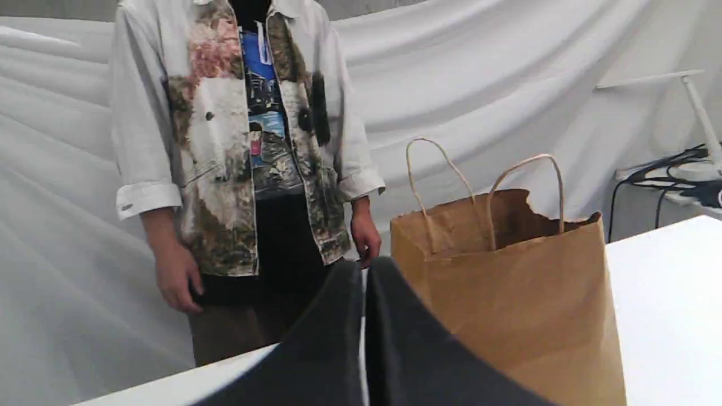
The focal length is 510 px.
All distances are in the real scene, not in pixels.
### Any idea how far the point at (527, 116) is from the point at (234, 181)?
35.5 inches

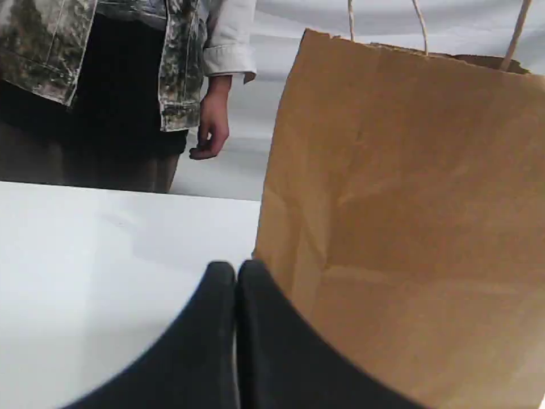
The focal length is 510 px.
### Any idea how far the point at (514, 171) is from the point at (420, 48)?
41.3 inches

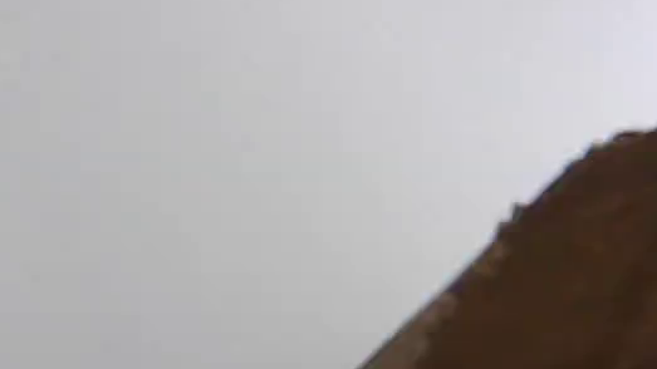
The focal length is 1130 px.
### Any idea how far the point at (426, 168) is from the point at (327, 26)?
2.3 inches

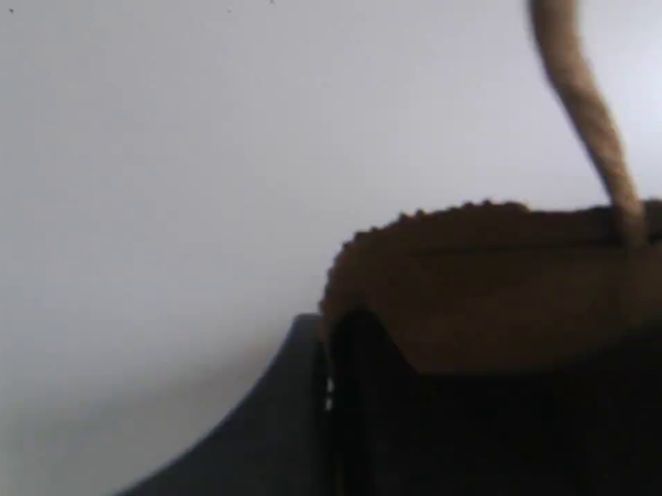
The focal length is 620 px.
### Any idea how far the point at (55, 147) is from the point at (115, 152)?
1.0 inches

